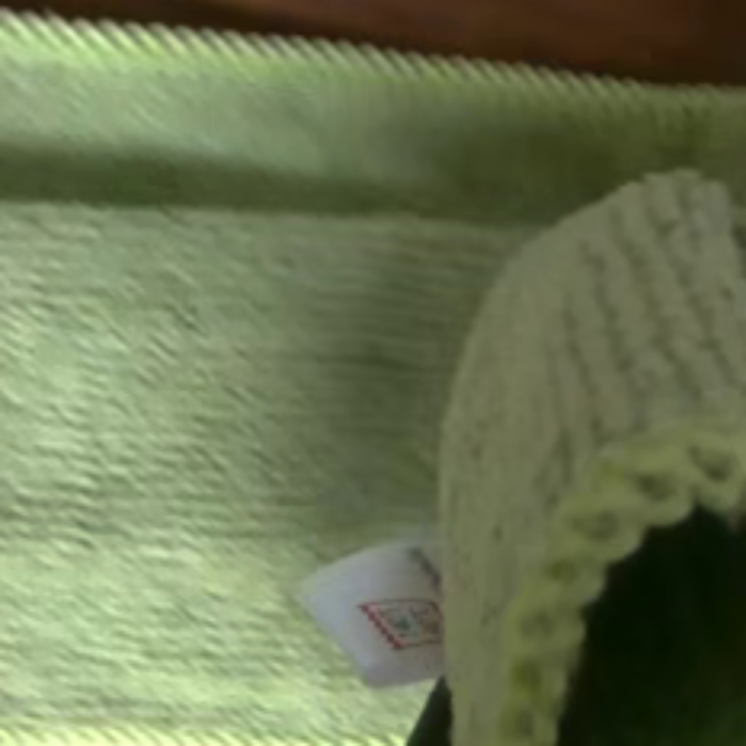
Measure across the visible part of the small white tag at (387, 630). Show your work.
Physical span ≈ 2.1 cm
Opposite edges: (356, 554), (409, 685)
Span in pixels = sqrt((409 - 356)^2 + (685 - 554)^2) = 141 px
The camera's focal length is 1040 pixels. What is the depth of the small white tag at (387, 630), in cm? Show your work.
Depth = focal length * physical span / span in pixels = 1040 * 2.1 / 141 = 15.5 cm
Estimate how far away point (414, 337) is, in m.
0.149
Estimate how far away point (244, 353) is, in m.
0.145
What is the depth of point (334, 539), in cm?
15.0
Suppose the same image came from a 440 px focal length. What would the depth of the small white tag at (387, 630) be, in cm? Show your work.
Depth = focal length * physical span / span in pixels = 440 * 2.1 / 141 = 6.6 cm
